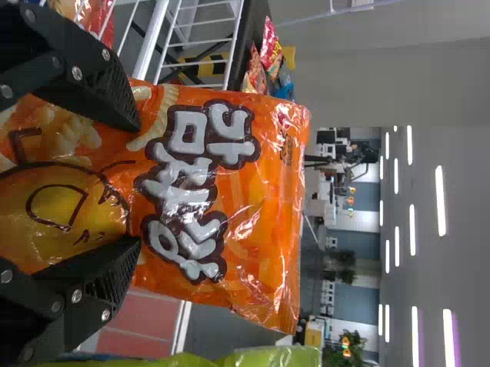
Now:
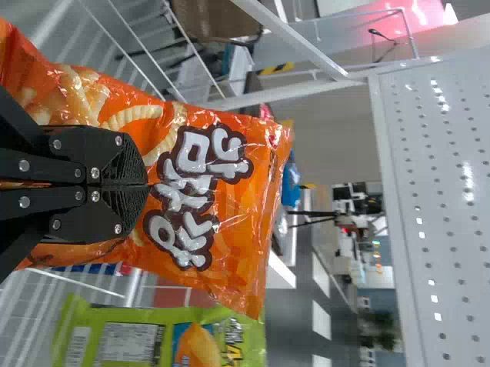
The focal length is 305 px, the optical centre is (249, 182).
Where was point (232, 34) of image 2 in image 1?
out of view
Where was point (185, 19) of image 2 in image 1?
out of view
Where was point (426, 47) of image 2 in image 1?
out of view
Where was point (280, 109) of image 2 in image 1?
[282, 31]
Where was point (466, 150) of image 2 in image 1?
out of view
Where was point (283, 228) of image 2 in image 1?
hidden
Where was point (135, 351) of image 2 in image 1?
out of view
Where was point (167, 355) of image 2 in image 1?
out of view
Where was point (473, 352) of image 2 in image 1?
out of view
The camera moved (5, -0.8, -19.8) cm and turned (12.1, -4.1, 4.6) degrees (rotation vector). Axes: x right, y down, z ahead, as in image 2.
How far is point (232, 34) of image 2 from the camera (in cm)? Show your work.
Same point in image 1: out of view, so can't triangulate
Estimated depth ≈ 186.9 cm
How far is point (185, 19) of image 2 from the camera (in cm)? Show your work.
Same point in image 1: out of view, so can't triangulate
Estimated depth ≈ 168.6 cm
